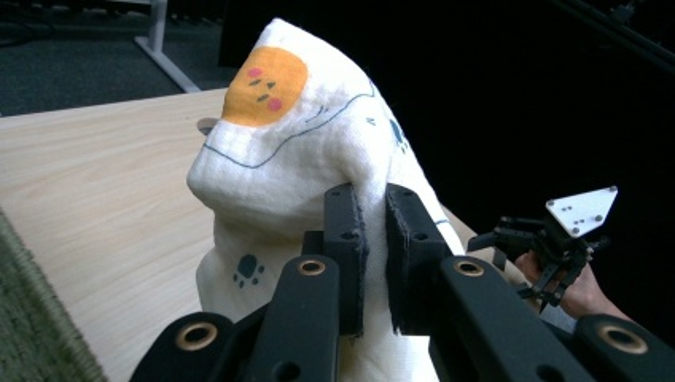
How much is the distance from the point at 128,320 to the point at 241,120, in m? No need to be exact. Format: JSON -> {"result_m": 0.24}
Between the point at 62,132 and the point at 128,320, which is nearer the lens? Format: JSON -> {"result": "point at 128,320"}
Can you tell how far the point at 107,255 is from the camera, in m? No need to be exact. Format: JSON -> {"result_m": 0.31}
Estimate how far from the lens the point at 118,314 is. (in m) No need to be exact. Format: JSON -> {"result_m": 0.28}
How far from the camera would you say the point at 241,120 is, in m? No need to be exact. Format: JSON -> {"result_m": 0.13}
